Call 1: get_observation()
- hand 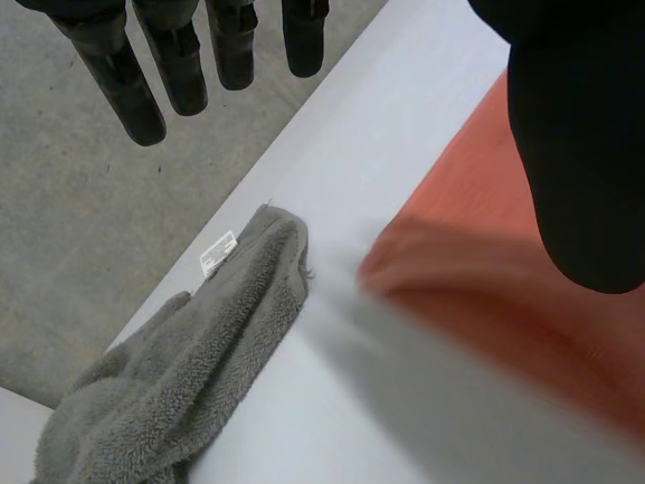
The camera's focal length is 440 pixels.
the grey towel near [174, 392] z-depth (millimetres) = 252
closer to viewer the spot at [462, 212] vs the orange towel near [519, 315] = orange towel near [519, 315]
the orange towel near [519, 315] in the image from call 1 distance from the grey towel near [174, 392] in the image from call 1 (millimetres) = 191
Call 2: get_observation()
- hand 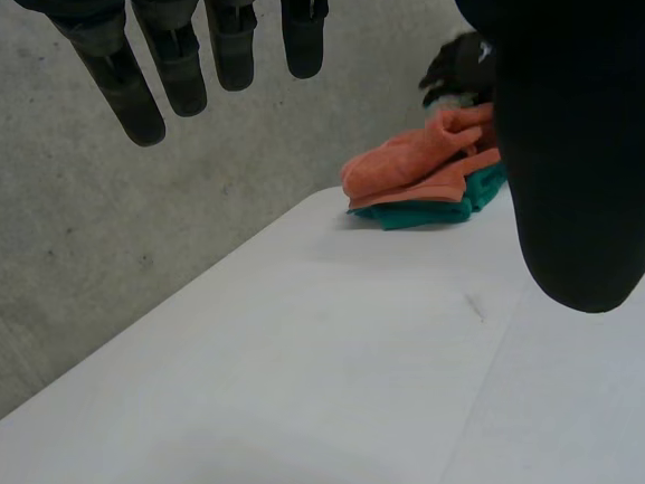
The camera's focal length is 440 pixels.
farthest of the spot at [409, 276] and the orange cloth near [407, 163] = orange cloth near [407, 163]
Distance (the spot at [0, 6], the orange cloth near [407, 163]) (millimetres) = 560
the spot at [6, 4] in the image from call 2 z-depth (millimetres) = 559
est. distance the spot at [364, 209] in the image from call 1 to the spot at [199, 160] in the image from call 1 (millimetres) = 389
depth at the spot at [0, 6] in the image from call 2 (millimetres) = 553
